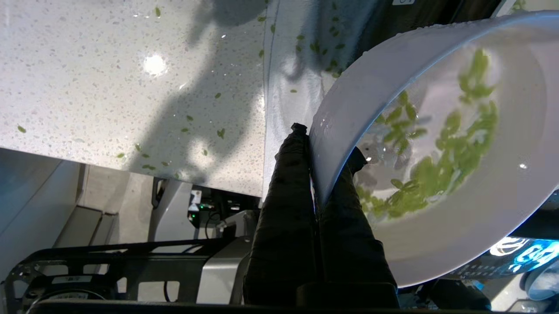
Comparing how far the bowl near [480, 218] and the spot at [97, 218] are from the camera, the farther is the spot at [97, 218].
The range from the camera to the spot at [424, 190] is 16.6 centimetres.
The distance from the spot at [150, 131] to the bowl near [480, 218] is 32.6 centimetres.
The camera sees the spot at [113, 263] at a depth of 37.4 centimetres.
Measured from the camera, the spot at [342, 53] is 35.1 centimetres away.
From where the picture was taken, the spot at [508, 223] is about 15.3 centimetres away.
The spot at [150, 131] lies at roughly 33.6 centimetres from the camera.
